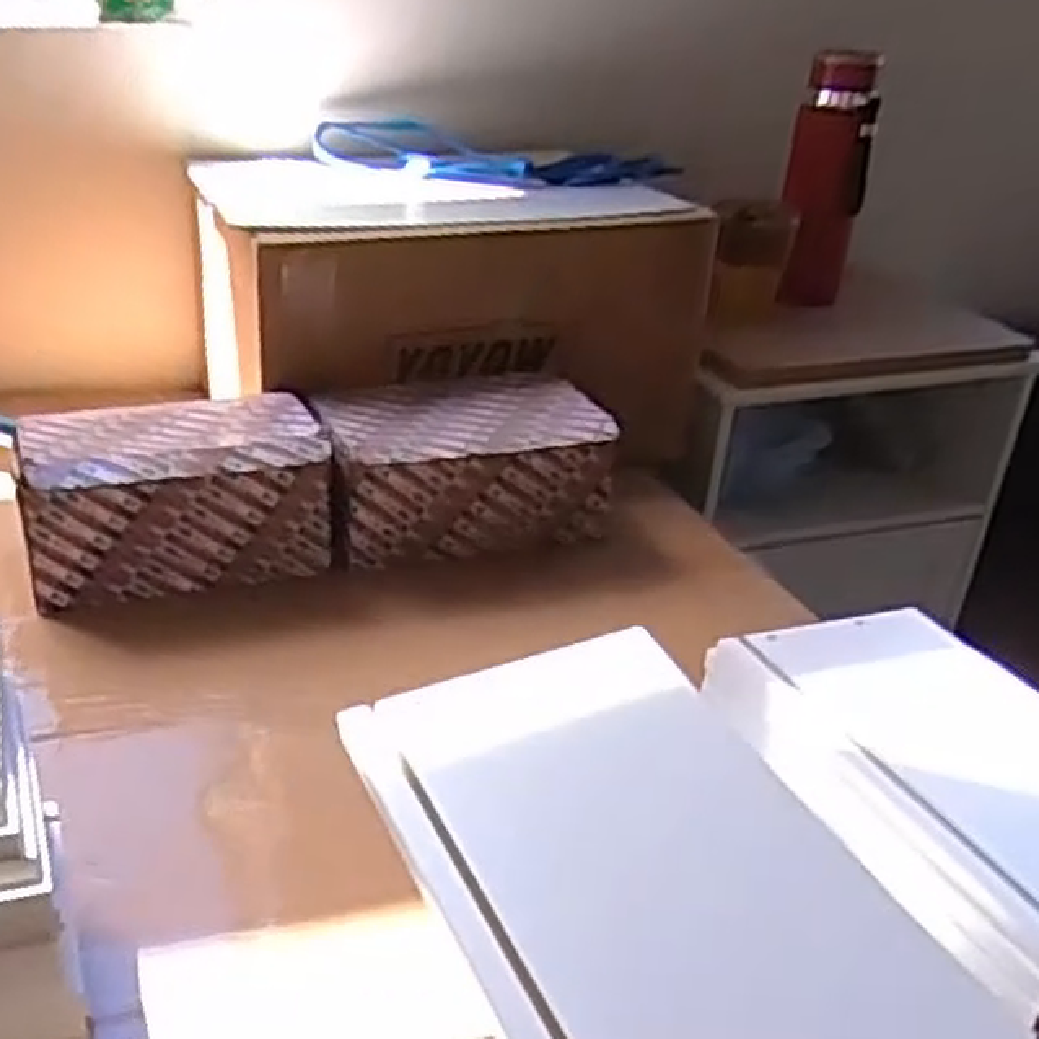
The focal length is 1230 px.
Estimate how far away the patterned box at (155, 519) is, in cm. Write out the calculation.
Endpoints: (19, 515), (331, 468)
Actual size ≈ 25.5 cm
Apparent size = √((331 − 19)² + (515 − 468)²) = 316 px
Distance from the camera = focal length × actual size ÷ apparent size = 1230 × 25.5 ÷ 316 = 99.3 cm
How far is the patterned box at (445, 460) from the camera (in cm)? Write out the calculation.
Endpoints: (335, 482), (618, 445)
Actual size ≈ 24.6 cm
Apparent size = √((618 − 335)² + (482 − 445)²) = 285 px
Distance from the camera = focal length × actual size ÷ apparent size = 1230 × 24.6 ÷ 285 = 106.2 cm
